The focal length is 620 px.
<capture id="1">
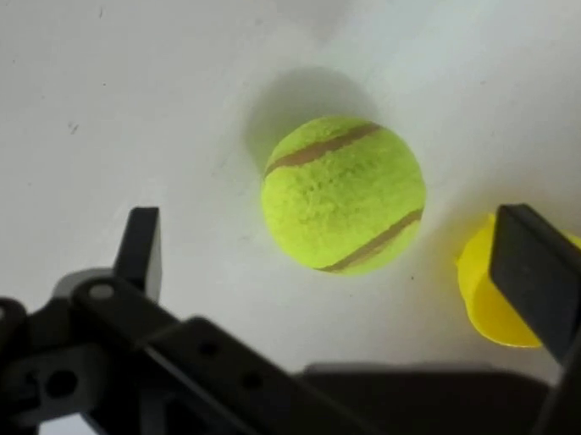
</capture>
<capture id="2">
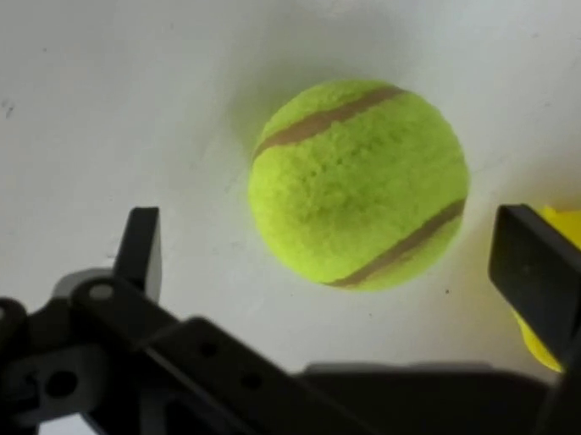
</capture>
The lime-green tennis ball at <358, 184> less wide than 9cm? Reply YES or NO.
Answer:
YES
